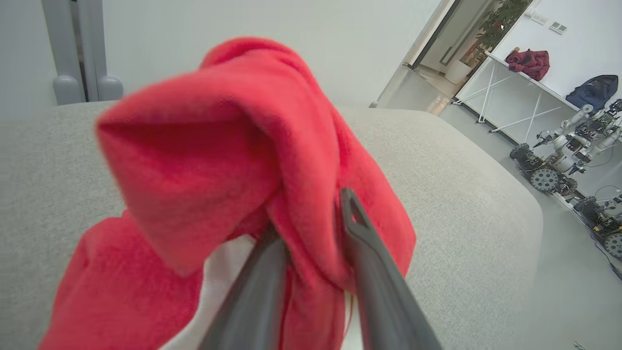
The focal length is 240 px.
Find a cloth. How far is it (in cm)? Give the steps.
Position in the image: (527, 61)
Opposite edges: (526, 74), (528, 49)
Span in pixels = sqrt((528 - 526)^2 + (74 - 49)^2) = 25 px
True span ≈ 26.8 cm
Distance from the camera = focal length * true span / span in pixels = 240 * 26.8 / 25 = 257.3 cm
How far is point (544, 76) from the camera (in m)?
2.563
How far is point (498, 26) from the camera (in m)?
3.408
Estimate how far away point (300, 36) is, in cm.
63.6
